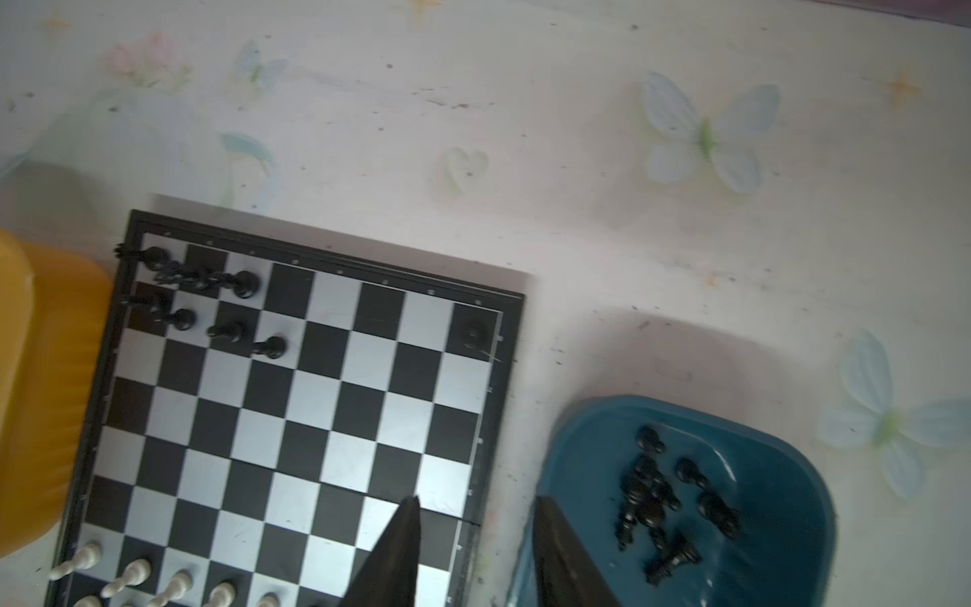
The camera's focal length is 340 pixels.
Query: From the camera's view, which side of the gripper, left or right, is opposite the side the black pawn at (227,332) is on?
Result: right
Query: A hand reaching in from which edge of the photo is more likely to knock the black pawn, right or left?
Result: left
